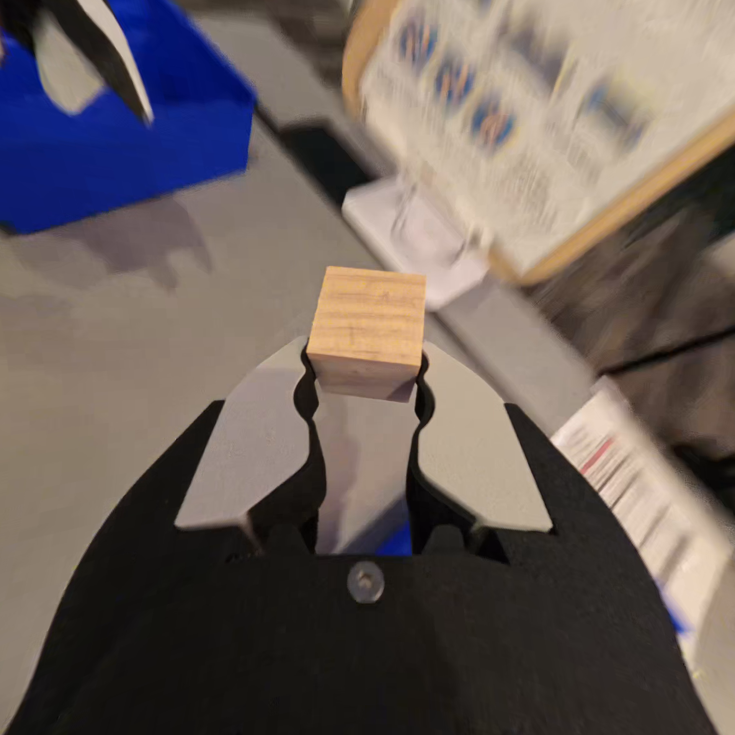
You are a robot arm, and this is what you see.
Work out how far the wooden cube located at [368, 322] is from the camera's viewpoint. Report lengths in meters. ~0.109 meters.
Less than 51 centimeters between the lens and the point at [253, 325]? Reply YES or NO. YES.
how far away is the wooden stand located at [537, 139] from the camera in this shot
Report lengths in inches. ~11.0 inches.
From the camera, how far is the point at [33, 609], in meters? ~0.227 meters.
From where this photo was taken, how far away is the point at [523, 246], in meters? ~0.312 meters.
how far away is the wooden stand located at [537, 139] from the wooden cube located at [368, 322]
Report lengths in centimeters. ~29.9 centimeters.
